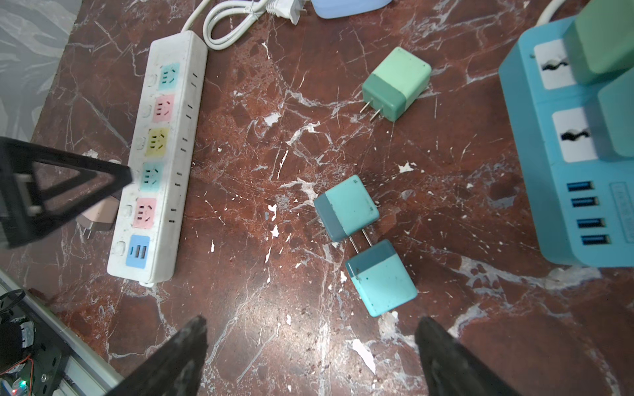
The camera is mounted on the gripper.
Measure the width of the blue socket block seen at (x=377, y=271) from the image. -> approx. 4.0 cm
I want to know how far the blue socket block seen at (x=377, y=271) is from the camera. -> approx. 17.6 cm
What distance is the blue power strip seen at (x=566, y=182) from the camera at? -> approx. 14.4 cm
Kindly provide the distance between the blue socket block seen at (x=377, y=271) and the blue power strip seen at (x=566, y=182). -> approx. 13.3 cm
